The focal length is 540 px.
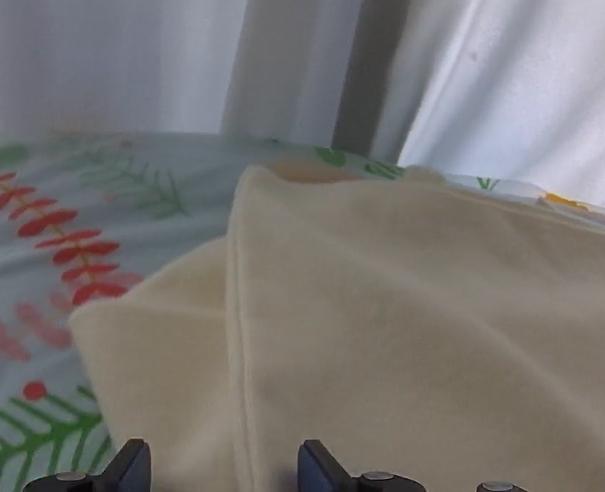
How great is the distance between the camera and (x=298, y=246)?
24.9cm

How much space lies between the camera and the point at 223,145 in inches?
14.69

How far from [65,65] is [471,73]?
30.7 cm

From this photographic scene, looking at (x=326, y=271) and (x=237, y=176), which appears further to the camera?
(x=237, y=176)

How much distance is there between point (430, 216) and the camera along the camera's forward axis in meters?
0.308

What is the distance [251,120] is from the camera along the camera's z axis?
398mm

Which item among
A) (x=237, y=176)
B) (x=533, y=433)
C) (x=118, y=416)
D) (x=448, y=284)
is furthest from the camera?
(x=237, y=176)

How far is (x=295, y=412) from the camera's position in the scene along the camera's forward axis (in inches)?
6.94

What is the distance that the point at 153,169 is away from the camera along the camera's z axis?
1.076ft

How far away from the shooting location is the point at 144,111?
38.4 cm

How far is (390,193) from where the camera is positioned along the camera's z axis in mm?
314

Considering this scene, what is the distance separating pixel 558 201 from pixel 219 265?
0.392 meters

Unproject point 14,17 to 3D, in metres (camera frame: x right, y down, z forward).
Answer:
(-0.187, -0.163, 0.311)

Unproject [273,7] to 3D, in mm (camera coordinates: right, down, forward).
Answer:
(-15, -161, 343)

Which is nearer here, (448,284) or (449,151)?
(448,284)

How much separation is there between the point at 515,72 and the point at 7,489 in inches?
17.61

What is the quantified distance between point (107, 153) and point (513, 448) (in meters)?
0.286

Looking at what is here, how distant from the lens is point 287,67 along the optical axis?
0.377 metres

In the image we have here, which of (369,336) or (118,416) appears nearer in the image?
(118,416)

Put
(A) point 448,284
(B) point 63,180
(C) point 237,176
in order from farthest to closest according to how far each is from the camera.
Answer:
(C) point 237,176 → (B) point 63,180 → (A) point 448,284

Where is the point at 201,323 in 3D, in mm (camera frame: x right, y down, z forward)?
(-38, 29, 203)

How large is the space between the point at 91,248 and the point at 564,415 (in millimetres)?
239

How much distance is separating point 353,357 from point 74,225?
169 mm
